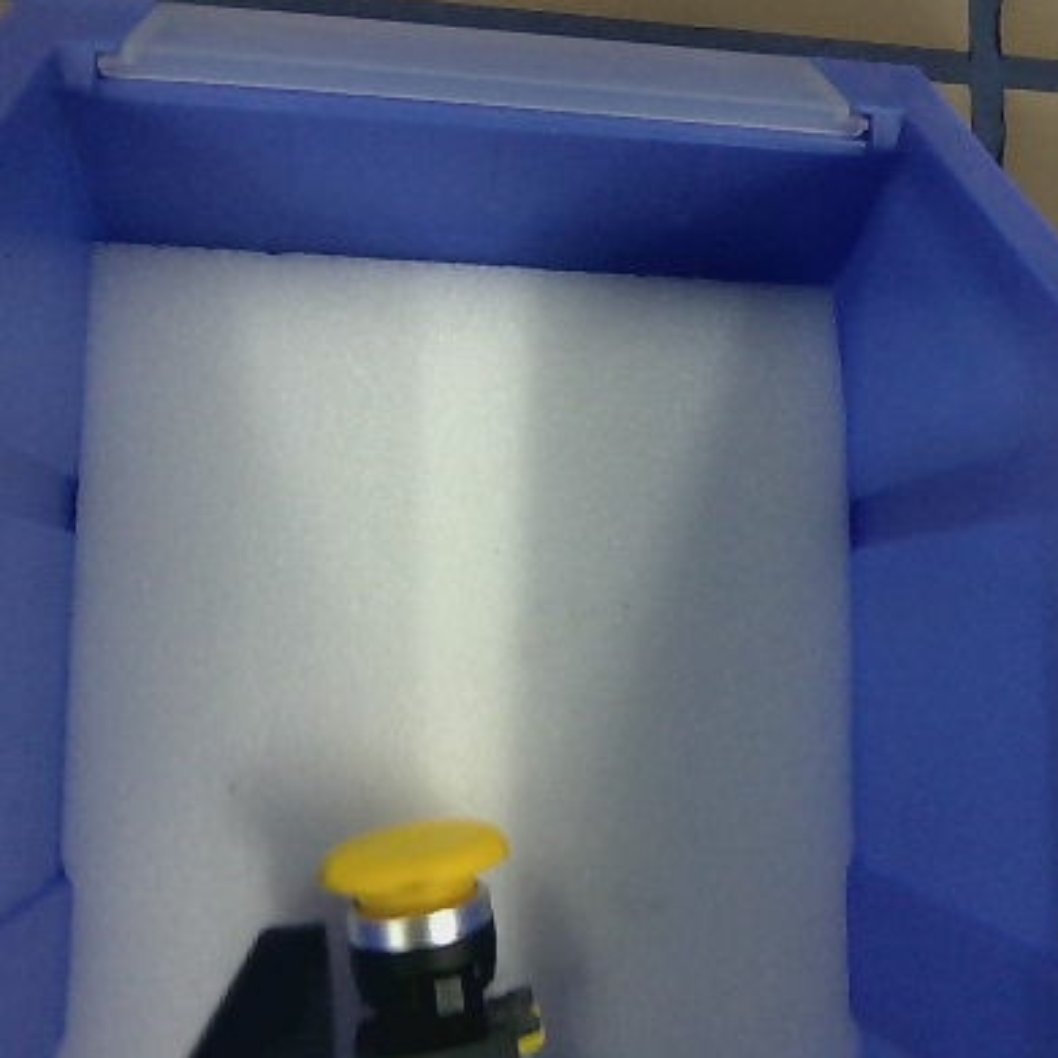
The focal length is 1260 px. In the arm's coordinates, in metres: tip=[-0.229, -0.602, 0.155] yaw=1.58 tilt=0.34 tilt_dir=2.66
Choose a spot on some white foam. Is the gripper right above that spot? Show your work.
White foam: at (448, 538)
Going straight down, the gripper lands at: (579, 857)
Gap right in the picture ≈ -0.029 m
Gap up in the picture ≈ 0.071 m
Picture right, in the arm's axes = (cos(yaw), sin(yaw)) = (cos(1.58), sin(1.58)) = (-0.009, 1.000)
Picture up, in the arm's axes = (-sin(yaw), cos(yaw)) = (-1.000, -0.009)
Move = gap right × picture right + gap up × picture up = -0.029 × (-0.009, 1.000) + 0.071 × (-1.000, -0.009) = (-0.071, -0.030) m
New position = tip + move = (-0.229, -0.602) + (-0.071, -0.030) = (-0.300, -0.632) m
Distance to move = √((-0.071)² + (-0.030)²) = 0.077 m
Lined up (within 0.02 m)? 0.077 ≥ 0.02, so no
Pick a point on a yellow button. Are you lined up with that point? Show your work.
Yellow button: at (410, 869)
Going straight down, the gripper lands at: (579, 857)
Gap right in the picture ≈ -0.037 m
Gap up in the picture ≈ 0.001 m
Picture right, in the arm's axes = (cos(yaw), sin(yaw)) = (cos(1.58), sin(1.58)) = (-0.009, 1.000)
Picture up, in the arm's axes = (-sin(yaw), cos(yaw)) = (-1.000, -0.009)
Move = gap right × picture right + gap up × picture up = -0.037 × (-0.009, 1.000) + 0.001 × (-1.000, -0.009) = (-0.001, -0.037) m
New position = tip + move = (-0.229, -0.602) + (-0.001, -0.037) = (-0.230, -0.639) m
Distance to move = √((-0.001)² + (-0.037)²) = 0.037 m
Lined up (within 0.02 m)? 0.037 ≥ 0.02, so no
